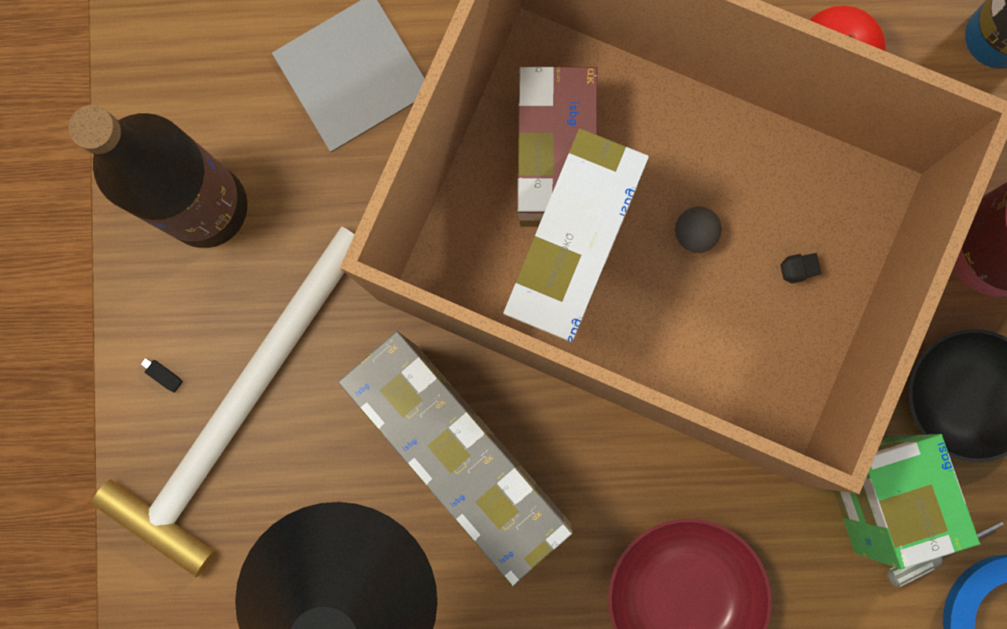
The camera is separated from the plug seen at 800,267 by 1.170 m.
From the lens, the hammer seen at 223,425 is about 1.172 m away.
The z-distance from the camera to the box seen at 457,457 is 1.030 m.
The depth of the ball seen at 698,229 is 1.156 m.
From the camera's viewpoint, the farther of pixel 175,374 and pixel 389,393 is pixel 175,374.
